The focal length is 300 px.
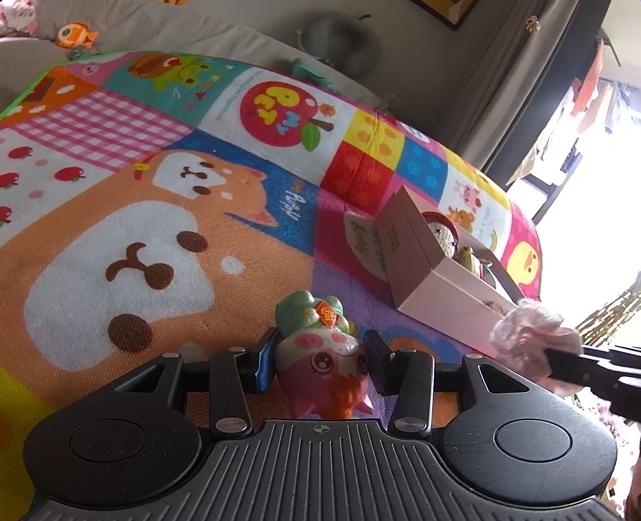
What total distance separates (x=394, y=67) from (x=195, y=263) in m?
1.259

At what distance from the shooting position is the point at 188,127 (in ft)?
1.196

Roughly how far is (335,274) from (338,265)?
1.9 cm

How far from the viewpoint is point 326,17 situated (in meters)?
0.907

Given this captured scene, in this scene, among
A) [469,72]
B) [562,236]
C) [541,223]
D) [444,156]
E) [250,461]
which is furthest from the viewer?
[541,223]

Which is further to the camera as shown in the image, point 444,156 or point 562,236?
point 562,236

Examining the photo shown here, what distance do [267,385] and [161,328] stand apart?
65 millimetres

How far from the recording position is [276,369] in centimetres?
12.0

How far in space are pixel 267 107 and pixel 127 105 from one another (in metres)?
0.213

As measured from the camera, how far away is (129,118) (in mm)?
315

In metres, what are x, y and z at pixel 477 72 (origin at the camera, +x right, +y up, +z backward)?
(0.567, 0.681, -0.833)

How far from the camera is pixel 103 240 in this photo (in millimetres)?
150

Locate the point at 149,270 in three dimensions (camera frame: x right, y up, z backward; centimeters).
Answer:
(-9.7, -0.5, -15.3)

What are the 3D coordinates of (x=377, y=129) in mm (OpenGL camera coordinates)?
(95, 218, -465)

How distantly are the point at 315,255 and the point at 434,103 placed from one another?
3.967ft

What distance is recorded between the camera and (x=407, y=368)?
8.9cm

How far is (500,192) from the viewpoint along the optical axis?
575 mm

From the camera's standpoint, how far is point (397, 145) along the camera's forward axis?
472 millimetres

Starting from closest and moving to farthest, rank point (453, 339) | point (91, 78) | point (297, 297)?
point (297, 297) → point (453, 339) → point (91, 78)

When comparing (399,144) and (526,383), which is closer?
(526,383)

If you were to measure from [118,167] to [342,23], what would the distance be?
1.137m

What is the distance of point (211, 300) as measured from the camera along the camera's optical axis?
0.530 feet

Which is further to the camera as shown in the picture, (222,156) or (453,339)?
(222,156)
